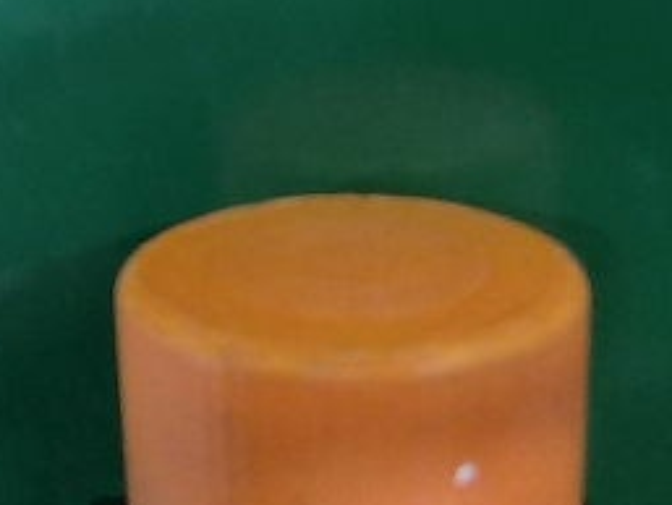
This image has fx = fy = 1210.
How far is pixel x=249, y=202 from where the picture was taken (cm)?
14.3 centimetres.

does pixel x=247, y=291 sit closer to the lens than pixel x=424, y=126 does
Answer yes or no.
Yes.

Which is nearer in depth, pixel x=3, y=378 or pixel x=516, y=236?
Pixel x=516, y=236.

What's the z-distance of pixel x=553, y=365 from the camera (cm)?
11.2 centimetres.

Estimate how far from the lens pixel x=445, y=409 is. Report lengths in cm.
10.6 centimetres.

